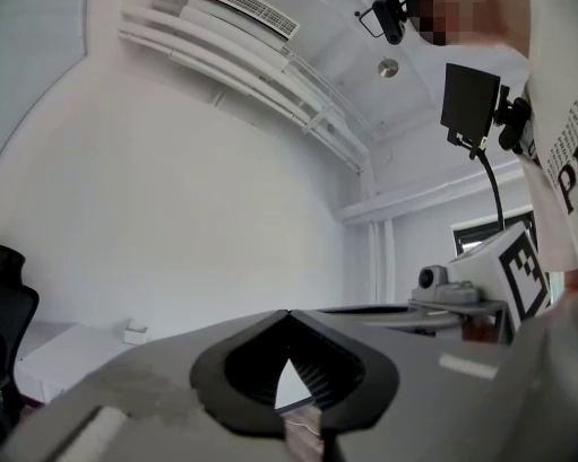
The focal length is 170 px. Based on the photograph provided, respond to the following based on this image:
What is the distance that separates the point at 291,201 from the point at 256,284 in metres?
0.824

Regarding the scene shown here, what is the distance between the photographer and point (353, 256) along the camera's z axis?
2100 mm

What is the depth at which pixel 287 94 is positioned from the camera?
4.360ft

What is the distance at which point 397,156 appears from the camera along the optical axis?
178.6 cm

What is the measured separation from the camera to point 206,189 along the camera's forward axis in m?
1.139

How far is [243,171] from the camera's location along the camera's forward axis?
1.355m

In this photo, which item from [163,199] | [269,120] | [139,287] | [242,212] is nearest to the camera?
[139,287]

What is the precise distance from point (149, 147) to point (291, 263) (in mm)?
1445

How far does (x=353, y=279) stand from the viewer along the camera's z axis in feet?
6.629

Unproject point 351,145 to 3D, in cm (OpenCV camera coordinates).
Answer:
(74.7, -101.5, 182.8)

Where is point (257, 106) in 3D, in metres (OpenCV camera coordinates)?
(-0.338, -1.353, 1.572)

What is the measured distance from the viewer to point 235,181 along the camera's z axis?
1.297m

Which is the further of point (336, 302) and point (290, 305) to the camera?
point (336, 302)

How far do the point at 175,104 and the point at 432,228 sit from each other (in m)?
2.686

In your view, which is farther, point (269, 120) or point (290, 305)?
point (269, 120)

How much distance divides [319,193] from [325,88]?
1168 millimetres

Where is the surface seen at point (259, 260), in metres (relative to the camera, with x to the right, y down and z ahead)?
(-0.228, 0.231, 1.309)

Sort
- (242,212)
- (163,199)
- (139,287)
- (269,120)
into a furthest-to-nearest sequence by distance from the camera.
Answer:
(269,120) → (242,212) → (163,199) → (139,287)

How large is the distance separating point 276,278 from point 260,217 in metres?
0.518

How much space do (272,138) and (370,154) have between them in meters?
1.206

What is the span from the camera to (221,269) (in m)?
1.118

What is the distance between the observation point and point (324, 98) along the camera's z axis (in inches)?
56.14

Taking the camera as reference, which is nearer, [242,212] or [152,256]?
[152,256]
